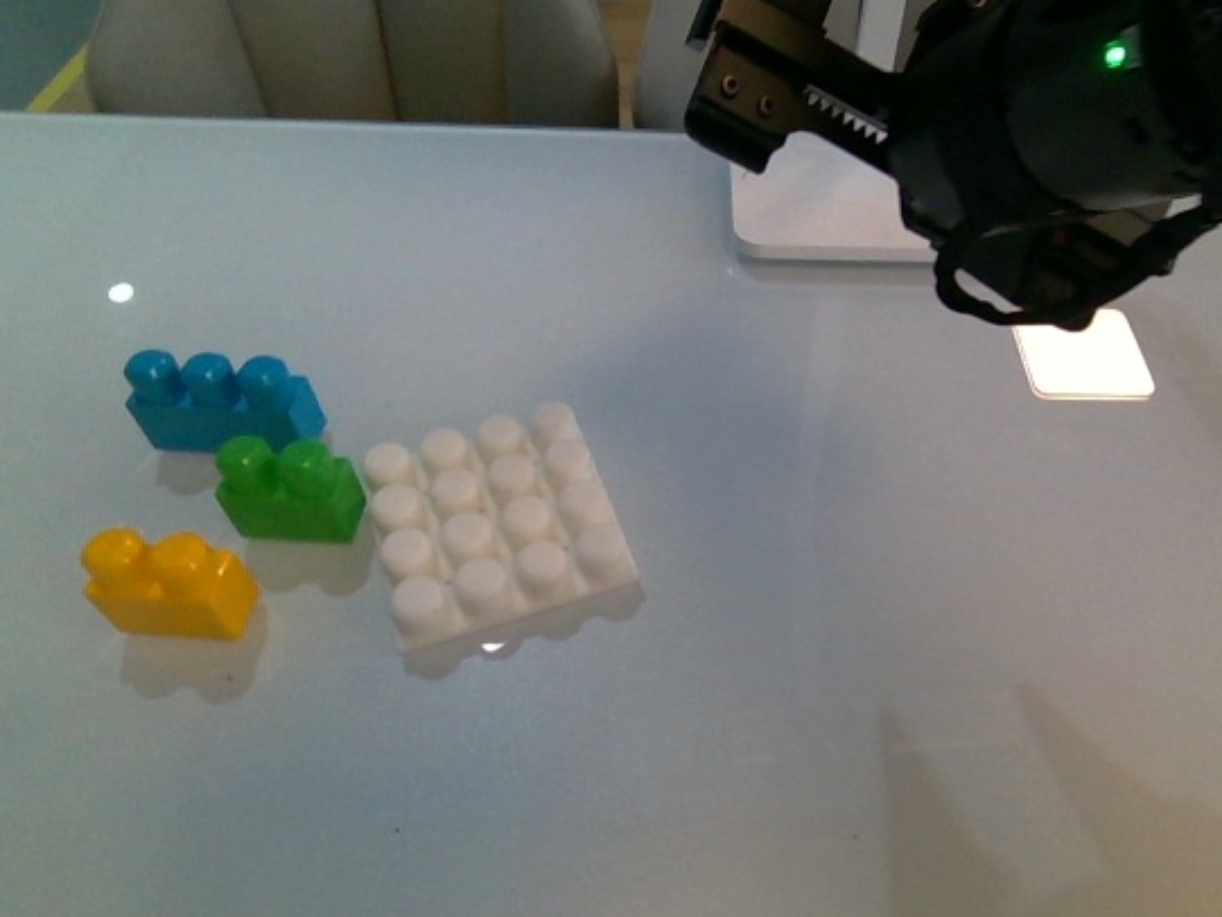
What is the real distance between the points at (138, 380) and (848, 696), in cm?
44.0
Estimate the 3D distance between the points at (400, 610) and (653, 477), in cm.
16.0
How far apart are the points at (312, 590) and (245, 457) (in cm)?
8.1
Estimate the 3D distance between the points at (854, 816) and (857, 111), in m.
0.289
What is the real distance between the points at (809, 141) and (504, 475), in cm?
29.3
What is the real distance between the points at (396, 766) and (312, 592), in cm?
12.1
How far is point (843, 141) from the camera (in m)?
0.262
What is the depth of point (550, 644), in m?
0.466
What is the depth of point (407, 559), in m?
0.462
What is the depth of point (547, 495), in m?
0.495
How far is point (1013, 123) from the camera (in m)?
0.198
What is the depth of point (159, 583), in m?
0.429
